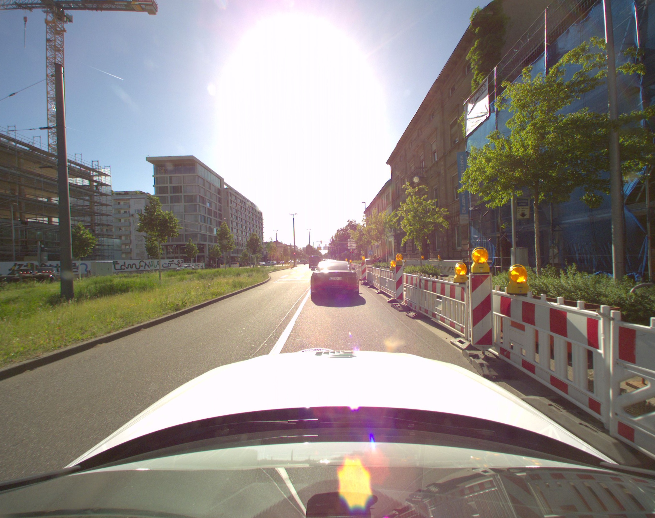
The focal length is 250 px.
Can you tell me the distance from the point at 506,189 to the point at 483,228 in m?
6.03

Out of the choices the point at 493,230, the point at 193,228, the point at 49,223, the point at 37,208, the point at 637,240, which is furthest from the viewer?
the point at 193,228

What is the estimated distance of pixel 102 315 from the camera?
6195 millimetres

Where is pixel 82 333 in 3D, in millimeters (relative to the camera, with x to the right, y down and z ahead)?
(-4941, 1476, 4847)

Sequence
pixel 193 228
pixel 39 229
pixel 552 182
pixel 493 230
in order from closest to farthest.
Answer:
pixel 552 182
pixel 493 230
pixel 39 229
pixel 193 228

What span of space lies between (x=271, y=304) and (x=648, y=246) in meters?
11.6

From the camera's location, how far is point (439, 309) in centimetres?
525

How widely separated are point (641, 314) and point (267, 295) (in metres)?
10.1

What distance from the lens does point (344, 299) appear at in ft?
29.8

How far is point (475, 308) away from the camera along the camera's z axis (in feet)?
11.8

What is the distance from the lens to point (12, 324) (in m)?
5.60

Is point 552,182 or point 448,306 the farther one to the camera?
point 552,182

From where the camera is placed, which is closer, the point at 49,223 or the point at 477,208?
the point at 477,208

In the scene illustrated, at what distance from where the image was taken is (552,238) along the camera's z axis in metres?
8.71

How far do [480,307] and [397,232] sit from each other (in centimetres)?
3084

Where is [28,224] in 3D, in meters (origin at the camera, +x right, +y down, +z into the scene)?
(-46.61, -5.04, 37.60)

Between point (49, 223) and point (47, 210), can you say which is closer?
point (47, 210)

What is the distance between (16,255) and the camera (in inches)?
1414

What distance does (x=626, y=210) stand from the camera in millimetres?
6379

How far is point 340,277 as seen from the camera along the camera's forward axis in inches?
362

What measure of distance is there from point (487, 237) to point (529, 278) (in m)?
6.48

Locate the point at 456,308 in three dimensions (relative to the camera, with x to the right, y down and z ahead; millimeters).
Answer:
(2254, 911, 4427)

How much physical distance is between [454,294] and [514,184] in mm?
5088
